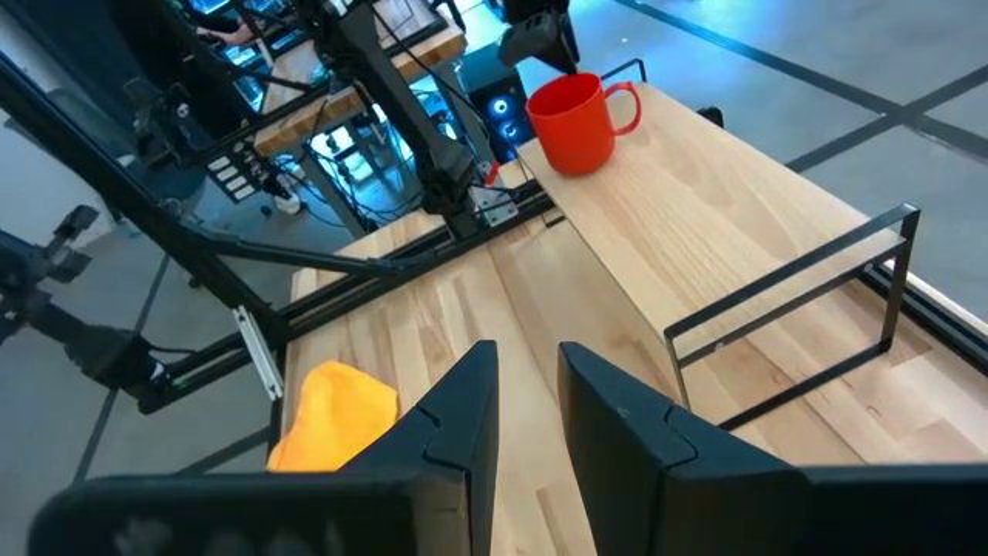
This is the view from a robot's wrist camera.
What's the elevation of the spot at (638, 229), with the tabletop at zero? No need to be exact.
148 millimeters
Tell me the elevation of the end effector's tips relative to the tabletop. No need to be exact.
415 millimeters
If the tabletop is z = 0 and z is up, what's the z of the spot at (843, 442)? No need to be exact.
0 millimeters
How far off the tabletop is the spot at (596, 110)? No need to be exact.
218 millimeters
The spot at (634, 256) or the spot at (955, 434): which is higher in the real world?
The spot at (634, 256)
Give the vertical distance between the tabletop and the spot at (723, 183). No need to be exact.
148 millimeters
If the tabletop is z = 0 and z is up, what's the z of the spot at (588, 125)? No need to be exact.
206 millimeters
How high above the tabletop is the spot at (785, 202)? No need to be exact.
149 millimeters
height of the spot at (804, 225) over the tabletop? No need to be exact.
150 millimeters
